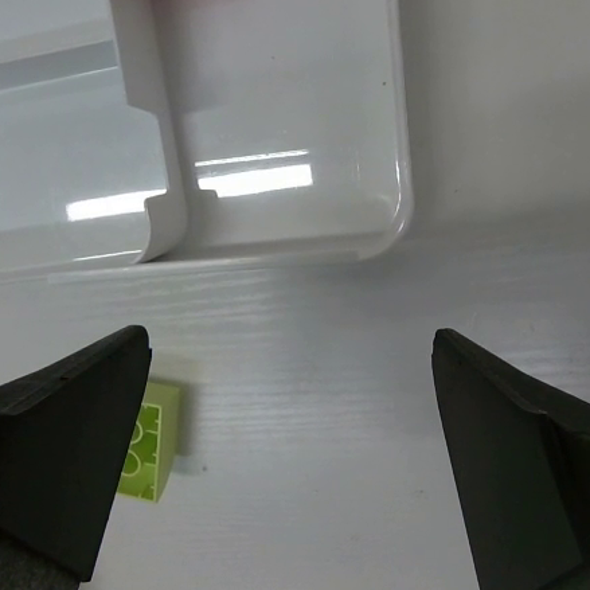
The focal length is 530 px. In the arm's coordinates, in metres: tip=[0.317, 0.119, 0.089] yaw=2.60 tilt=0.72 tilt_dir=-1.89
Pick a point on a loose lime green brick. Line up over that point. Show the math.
Loose lime green brick: at (148, 438)
Spot straight below the gripper: (329, 288)
Error right in the image ≈ -0.074 m
Error up in the image ≈ -0.065 m
Image right, in the arm's axes = (cos(yaw), sin(yaw)) = (cos(2.60), sin(2.60)) = (-0.857, 0.516)
Image up, in the arm's axes = (-sin(yaw), cos(yaw)) = (-0.516, -0.857)
Move = error right · image right + error up · image up = -0.074 · (-0.857, 0.516) + (-0.065) · (-0.516, -0.857) = (0.097, 0.018) m
New position = tip + move = (0.317, 0.119) + (0.097, 0.018) = (0.414, 0.137) m
Length of the move = √(0.097² + 0.018²) = 0.099 m
Lined up already (within 0.02 m)? 0.099 ≥ 0.02, so no
